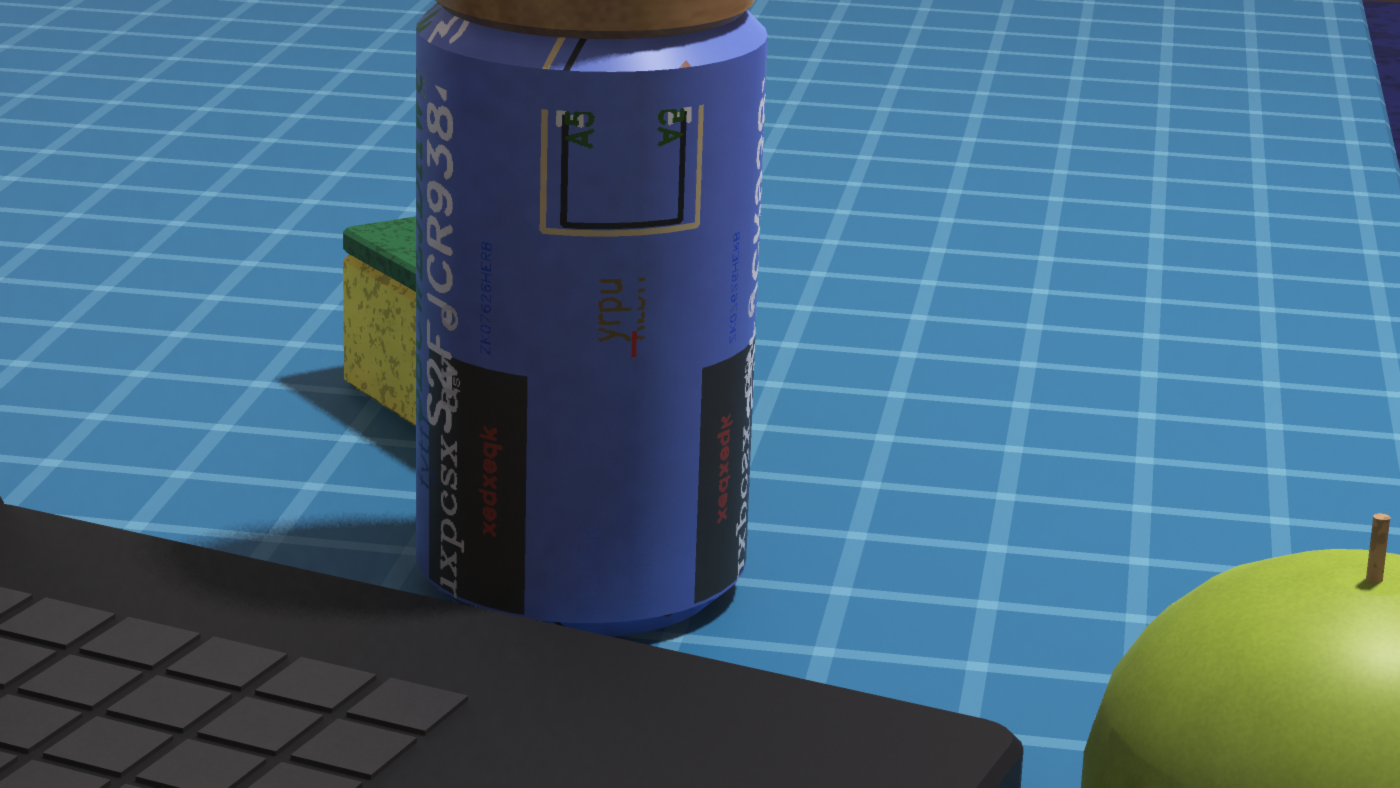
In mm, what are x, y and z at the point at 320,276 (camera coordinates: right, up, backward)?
(-102, 32, -816)

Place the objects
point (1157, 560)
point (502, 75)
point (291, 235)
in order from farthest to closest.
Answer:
point (291, 235), point (1157, 560), point (502, 75)

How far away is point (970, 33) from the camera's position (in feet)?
3.638

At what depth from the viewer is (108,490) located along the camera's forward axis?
669 millimetres

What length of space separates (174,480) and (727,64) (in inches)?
7.12

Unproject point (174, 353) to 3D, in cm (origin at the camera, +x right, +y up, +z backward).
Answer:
(-13.1, 1.0, -75.4)

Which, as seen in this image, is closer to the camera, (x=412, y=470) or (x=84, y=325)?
(x=412, y=470)

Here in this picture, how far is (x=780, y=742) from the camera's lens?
1.762 ft

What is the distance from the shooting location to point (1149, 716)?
0.449m

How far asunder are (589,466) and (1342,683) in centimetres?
19.1

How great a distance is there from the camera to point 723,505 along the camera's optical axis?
1.983ft

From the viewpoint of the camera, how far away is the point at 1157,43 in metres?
1.103

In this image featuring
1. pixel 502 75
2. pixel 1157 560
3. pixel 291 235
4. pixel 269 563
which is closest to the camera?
pixel 502 75

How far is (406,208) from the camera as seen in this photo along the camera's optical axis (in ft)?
2.880

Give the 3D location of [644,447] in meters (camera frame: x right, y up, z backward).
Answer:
(-0.011, -0.010, -0.586)

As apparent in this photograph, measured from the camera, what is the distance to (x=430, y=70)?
0.576m

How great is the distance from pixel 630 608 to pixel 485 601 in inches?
1.14

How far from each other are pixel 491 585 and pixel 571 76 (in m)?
0.106

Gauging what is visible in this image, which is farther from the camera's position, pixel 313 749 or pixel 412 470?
pixel 412 470

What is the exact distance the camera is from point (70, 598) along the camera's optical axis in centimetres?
58.5

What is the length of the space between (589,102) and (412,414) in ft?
0.544

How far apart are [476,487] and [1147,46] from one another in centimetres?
56.4

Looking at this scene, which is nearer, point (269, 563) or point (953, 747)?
point (953, 747)
